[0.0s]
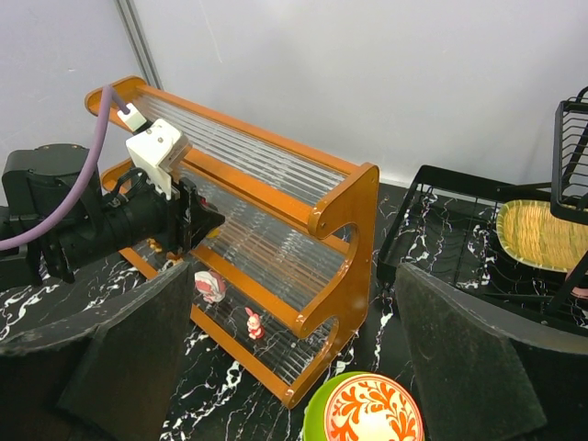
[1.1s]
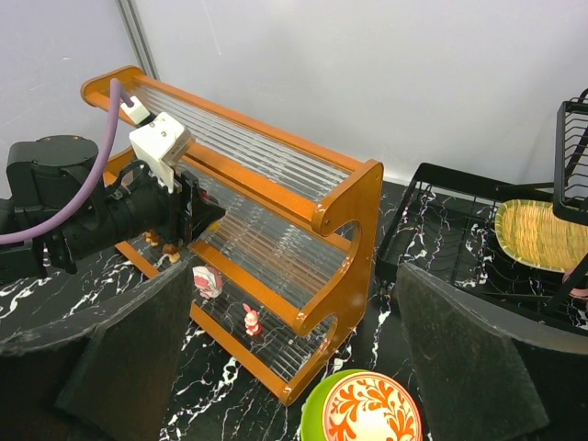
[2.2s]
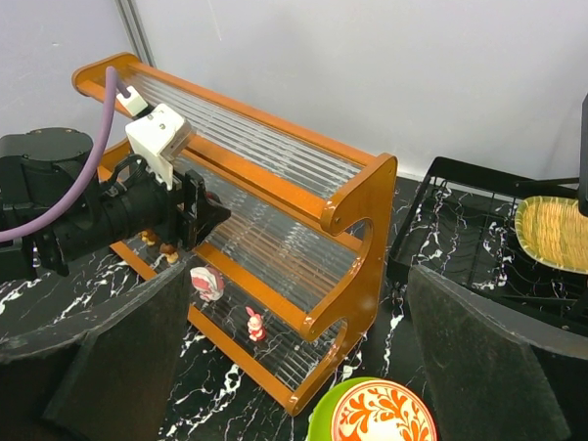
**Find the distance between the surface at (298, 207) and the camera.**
34 cm

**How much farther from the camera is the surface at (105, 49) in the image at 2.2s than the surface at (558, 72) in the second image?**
29 cm

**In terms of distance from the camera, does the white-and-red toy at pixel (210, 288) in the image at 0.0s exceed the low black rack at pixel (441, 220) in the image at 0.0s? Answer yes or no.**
no

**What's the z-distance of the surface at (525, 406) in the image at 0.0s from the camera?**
6 cm

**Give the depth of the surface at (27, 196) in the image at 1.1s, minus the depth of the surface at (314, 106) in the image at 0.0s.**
-50 cm

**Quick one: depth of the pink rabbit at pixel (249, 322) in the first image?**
54 cm

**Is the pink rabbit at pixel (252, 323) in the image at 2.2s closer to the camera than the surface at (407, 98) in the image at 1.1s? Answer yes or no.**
yes

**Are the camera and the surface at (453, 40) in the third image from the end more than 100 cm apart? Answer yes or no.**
no

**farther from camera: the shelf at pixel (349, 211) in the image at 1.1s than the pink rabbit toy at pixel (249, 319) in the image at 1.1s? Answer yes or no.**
no

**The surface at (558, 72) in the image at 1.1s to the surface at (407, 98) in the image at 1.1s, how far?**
24 cm

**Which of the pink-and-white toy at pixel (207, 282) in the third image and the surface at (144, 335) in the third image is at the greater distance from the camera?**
the pink-and-white toy at pixel (207, 282) in the third image

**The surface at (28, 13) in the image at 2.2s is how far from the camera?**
71 cm

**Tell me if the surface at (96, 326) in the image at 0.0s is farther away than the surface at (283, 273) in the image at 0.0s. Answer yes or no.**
no

